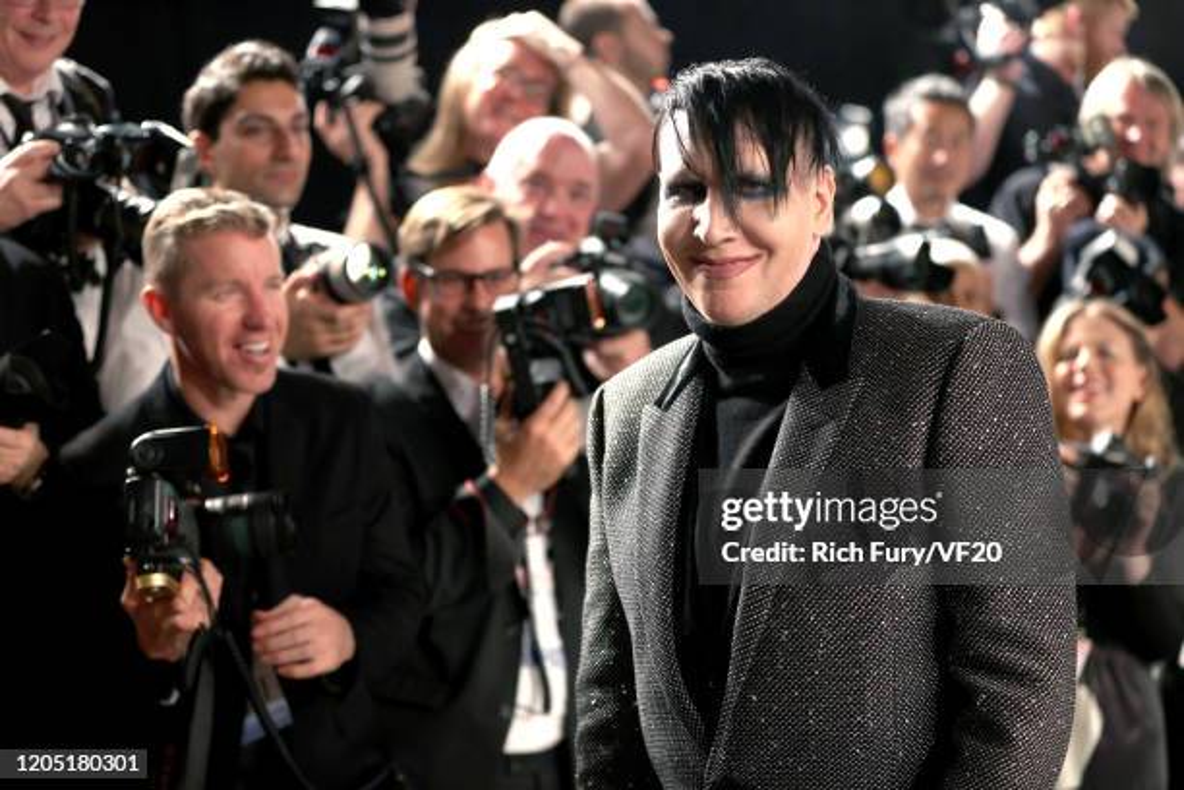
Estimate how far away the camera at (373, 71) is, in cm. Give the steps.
Opposite edges: (400, 0), (400, 151)
True size ≈ 28.3 cm
Size in pixels = 151 - 0 = 151 px
Focal length ≈ 3820 px
Distance = focal length · true size / size in pixels = 3820 · 28.3 / 151 = 715.9 cm
